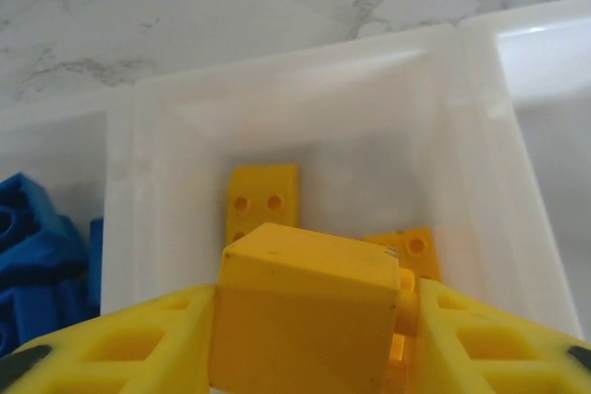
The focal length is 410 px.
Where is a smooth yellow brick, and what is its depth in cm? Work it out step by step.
Position in the image: (298, 291)
Edges: (215, 304), (394, 324)
Size in the image = √((394 - 215)² + (324 - 304)²) = 180 px
True size ≈ 3.8 cm
Depth = focal length × true size / size in the image = 410 × 3.8 / 180 = 8.7 cm
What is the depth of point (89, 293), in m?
0.175
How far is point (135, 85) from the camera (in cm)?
15.3
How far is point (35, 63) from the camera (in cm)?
26.5
